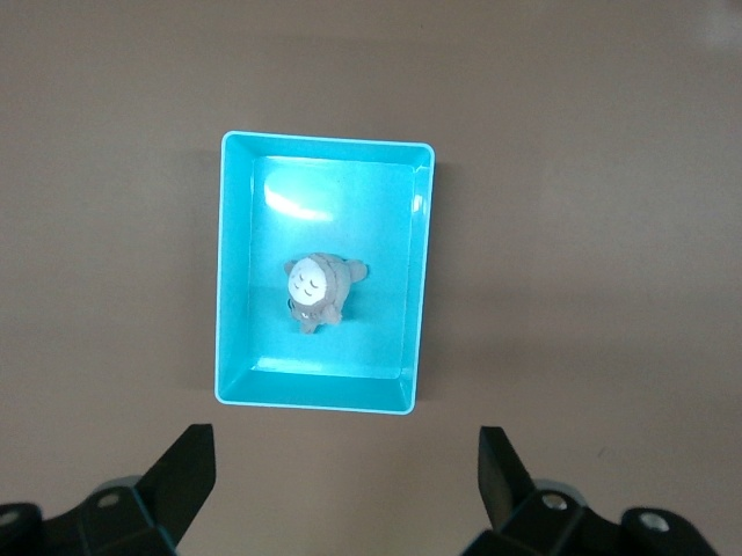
distance, fingertips to the grey plush toy at (320, 278) = 15.5 inches.
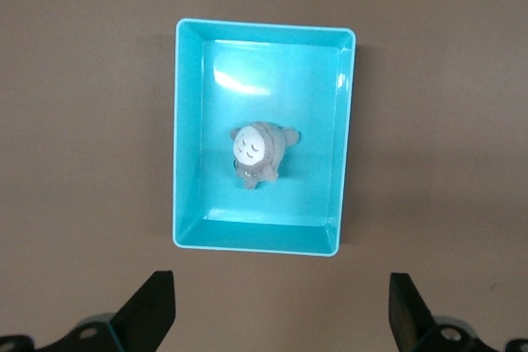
distance, fingertips to the grey plush toy at (260, 142) = 15.0 inches.
